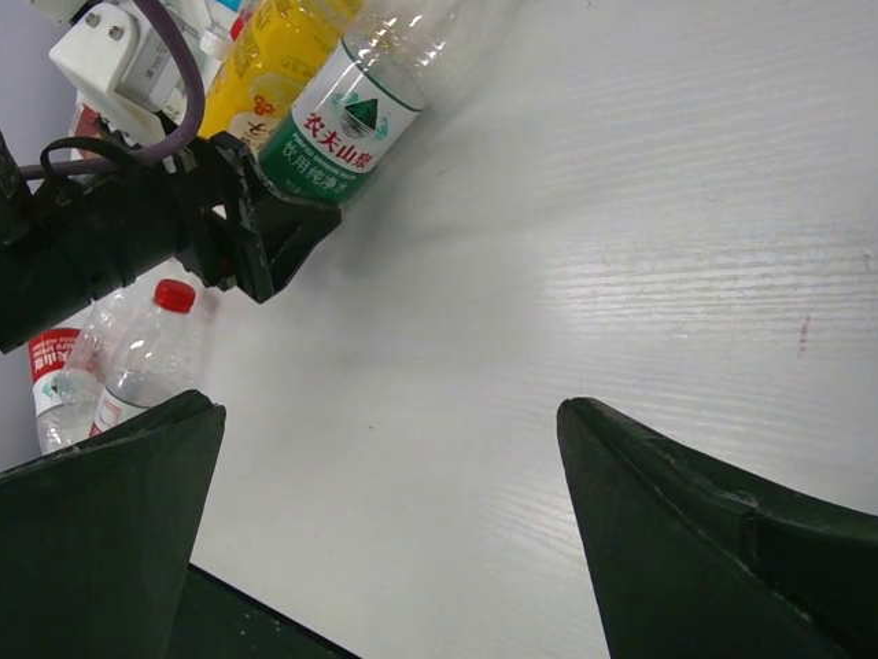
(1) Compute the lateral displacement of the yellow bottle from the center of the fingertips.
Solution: Left 61 mm
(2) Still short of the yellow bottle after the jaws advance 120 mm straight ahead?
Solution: Yes
